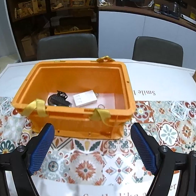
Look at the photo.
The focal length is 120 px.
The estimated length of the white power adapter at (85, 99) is 7.7 centimeters.
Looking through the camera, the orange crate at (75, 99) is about 39.8 centimeters away.
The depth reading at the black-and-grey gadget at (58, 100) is 36.0 centimeters.
